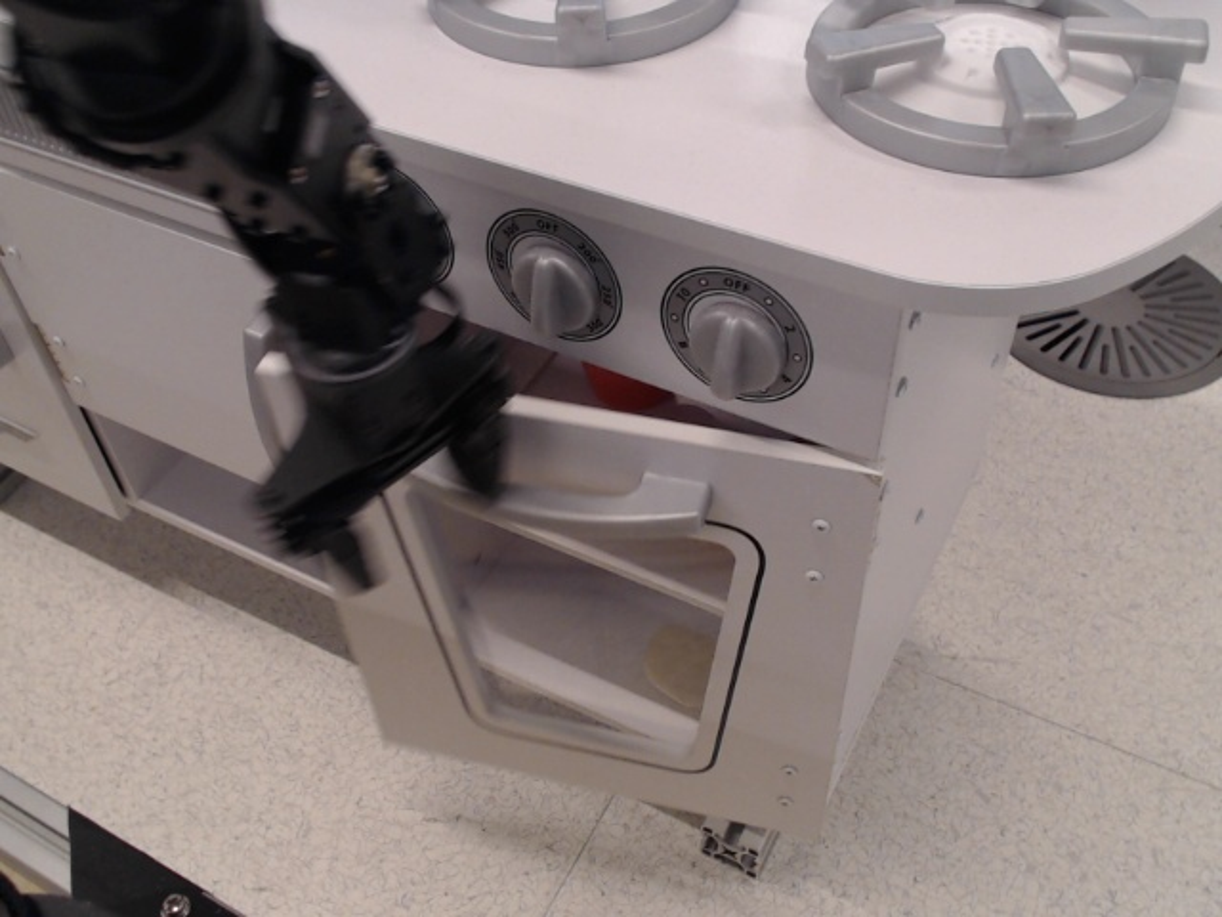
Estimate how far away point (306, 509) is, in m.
0.397
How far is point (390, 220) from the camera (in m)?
0.331
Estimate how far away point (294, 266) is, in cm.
33.9
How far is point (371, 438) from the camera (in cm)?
38.8
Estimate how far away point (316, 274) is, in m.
0.337
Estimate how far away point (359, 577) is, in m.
0.425
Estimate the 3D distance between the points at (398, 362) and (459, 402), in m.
0.066
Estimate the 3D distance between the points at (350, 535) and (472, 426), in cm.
5.9
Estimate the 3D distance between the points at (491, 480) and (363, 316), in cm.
12.4
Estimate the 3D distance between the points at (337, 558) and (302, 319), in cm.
9.6
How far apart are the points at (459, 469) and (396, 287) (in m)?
0.131
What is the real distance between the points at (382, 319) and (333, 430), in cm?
5.8
